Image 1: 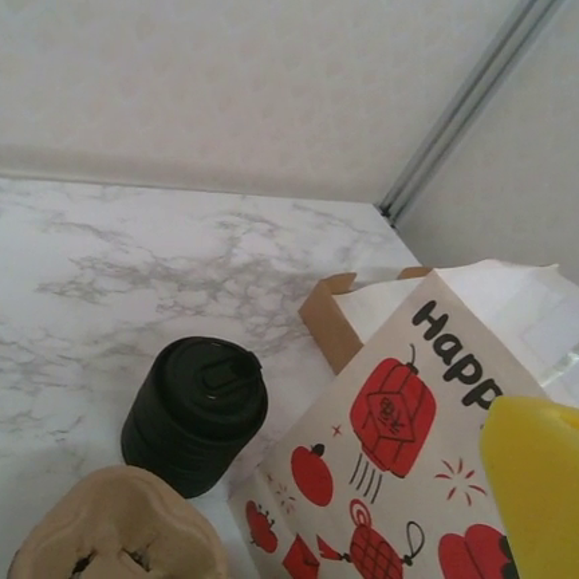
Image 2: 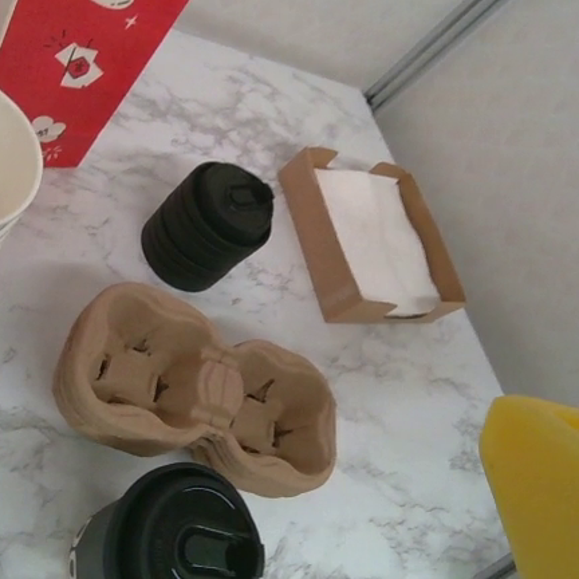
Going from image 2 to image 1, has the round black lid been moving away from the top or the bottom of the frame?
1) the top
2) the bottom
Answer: 1)
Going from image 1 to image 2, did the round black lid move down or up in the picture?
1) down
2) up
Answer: 2)
